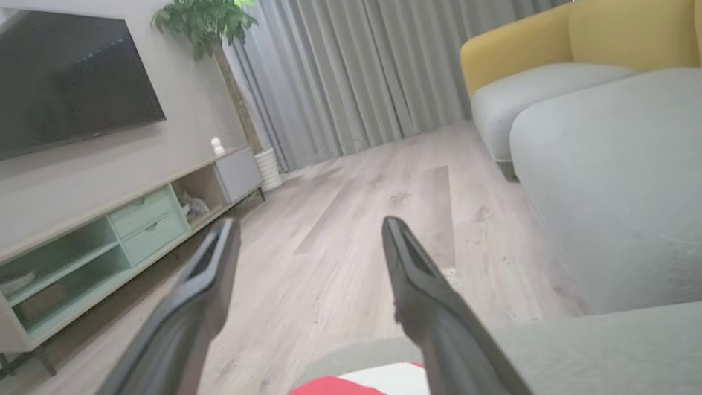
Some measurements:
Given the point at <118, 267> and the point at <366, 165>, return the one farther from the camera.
The point at <366, 165>.
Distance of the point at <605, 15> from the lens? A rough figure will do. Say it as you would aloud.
One hundred eighty centimetres.
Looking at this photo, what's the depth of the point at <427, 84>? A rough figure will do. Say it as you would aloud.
Three hundred forty-four centimetres.
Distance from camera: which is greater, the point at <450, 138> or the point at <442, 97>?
The point at <442, 97>.
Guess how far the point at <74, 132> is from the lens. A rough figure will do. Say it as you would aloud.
One hundred seventy-seven centimetres.
